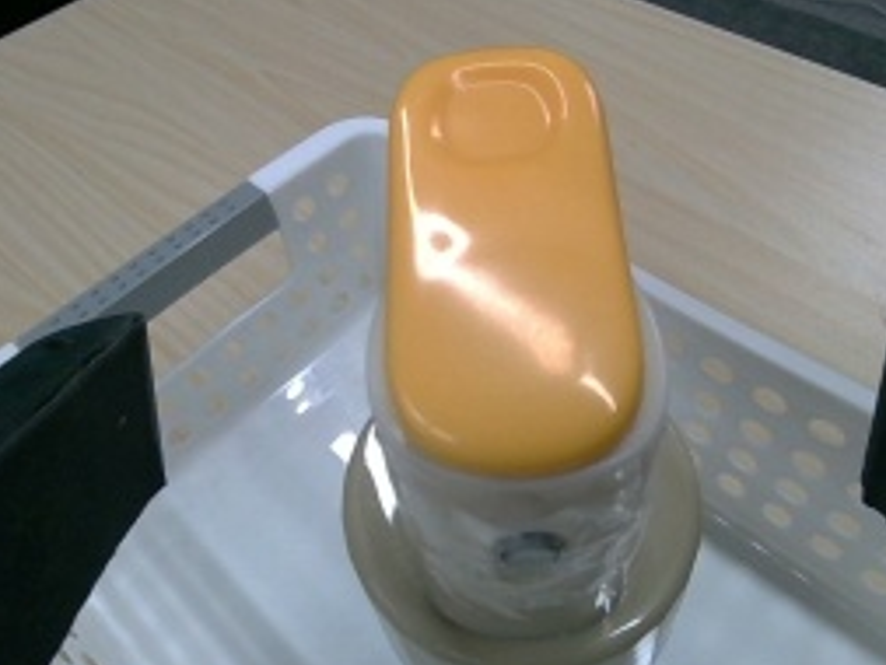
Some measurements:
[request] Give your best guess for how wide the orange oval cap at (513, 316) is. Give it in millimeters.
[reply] 25 millimeters
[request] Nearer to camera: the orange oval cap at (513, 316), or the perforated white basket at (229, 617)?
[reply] the orange oval cap
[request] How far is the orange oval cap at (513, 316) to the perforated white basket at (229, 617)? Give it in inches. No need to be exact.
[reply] 7 inches
